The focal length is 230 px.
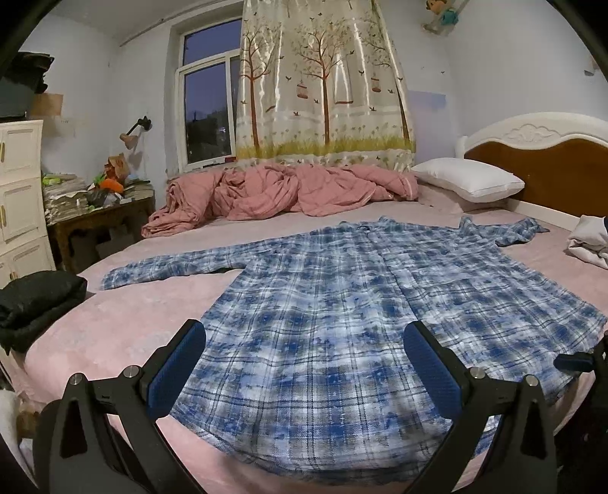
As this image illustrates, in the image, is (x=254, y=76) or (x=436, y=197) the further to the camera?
(x=254, y=76)

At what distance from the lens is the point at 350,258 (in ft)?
1.606

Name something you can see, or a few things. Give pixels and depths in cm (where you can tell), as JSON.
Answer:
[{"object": "window", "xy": [207, 99]}, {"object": "tree-print curtain", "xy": [323, 84], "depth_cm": 124.8}, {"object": "headboard", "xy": [551, 171]}, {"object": "pink bed", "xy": [133, 315], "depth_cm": 30.6}]

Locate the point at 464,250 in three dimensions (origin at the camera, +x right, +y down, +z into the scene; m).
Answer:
(0.369, -0.009, 0.438)

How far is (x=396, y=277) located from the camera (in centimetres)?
36.3

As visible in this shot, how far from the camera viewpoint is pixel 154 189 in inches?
58.45

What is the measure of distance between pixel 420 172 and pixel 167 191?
4.568 feet

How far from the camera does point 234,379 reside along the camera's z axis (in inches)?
7.39

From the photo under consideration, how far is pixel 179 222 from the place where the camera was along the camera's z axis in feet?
3.312

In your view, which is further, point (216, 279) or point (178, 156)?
point (178, 156)

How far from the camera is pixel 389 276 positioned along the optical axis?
376 mm

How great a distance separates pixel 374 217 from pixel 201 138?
146.4 cm

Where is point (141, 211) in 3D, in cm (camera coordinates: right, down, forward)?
(-117.4, -30.7, 138.6)

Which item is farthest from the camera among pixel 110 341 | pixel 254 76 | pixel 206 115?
pixel 206 115

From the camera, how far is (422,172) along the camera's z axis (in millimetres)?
1154

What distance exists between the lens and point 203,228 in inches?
39.75

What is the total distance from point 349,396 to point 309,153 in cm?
143.1

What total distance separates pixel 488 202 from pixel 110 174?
7.654 feet
